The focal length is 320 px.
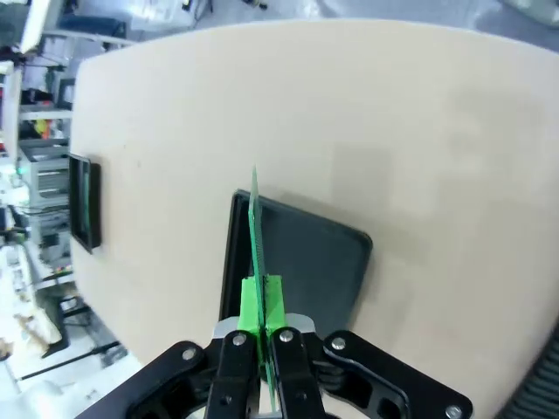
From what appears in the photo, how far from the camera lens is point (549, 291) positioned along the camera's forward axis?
0.169 meters

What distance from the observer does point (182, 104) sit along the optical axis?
1.199 ft

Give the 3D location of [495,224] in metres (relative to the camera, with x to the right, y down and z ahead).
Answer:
(0.154, 0.005, 0.192)

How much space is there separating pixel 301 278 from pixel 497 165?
0.197m

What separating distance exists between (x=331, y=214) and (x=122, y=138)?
0.384m

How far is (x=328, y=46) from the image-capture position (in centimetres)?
24.9

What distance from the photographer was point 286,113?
0.930 feet

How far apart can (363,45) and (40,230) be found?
2.428 meters

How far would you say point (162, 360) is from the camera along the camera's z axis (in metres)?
0.093

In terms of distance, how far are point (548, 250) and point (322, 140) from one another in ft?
0.674

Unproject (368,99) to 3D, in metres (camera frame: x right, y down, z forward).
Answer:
(0.069, -0.096, 0.237)

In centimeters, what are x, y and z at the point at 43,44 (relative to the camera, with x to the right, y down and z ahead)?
(-345.5, -250.4, 310.1)

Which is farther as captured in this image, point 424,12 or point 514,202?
point 424,12

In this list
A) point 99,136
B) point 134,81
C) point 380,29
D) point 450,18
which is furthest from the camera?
point 450,18

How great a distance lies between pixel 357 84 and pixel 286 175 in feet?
0.346

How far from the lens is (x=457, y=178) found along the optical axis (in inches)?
8.11

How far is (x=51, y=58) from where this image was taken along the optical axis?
3.352m

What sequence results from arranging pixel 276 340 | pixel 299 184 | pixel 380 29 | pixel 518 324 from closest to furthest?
pixel 276 340 < pixel 518 324 < pixel 380 29 < pixel 299 184

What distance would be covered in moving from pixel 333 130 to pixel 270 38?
0.120 meters

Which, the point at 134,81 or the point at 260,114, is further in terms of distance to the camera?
the point at 134,81

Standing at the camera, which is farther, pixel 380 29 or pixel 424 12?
pixel 424 12

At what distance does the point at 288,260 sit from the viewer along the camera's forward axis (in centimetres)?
30.1

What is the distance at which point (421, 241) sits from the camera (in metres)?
0.228
